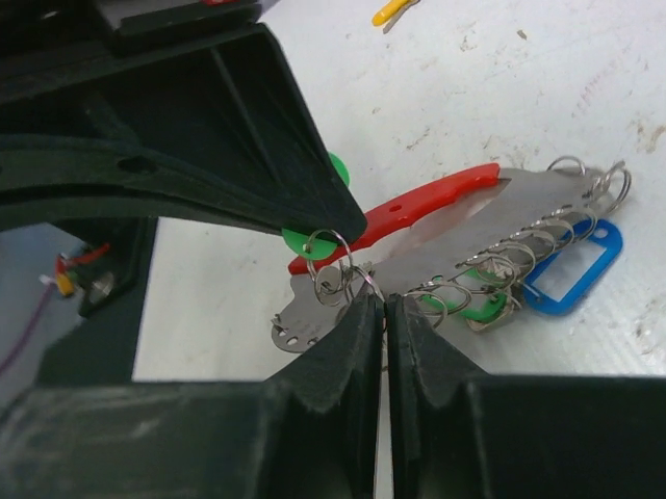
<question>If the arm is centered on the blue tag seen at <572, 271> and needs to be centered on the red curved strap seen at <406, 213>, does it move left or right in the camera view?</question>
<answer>left</answer>
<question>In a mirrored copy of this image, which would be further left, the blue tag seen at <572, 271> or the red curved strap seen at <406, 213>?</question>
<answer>the blue tag</answer>
